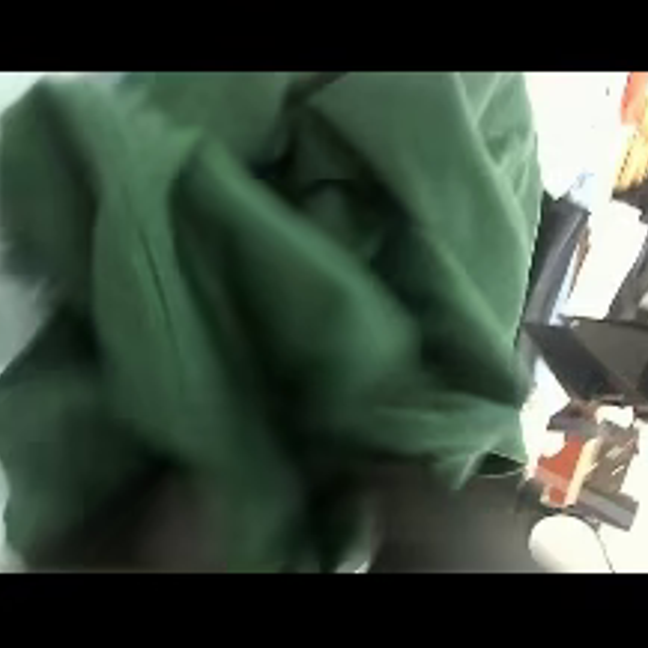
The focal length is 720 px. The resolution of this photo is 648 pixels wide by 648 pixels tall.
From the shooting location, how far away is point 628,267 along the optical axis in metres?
1.28

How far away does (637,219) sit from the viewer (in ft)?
4.16

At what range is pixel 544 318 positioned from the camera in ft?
2.62

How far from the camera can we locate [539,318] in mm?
777

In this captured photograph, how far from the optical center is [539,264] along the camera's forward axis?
702 mm

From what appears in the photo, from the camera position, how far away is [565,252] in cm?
76.2

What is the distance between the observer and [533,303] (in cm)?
72.6

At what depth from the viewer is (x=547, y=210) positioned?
0.72m

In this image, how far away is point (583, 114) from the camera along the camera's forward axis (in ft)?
2.81
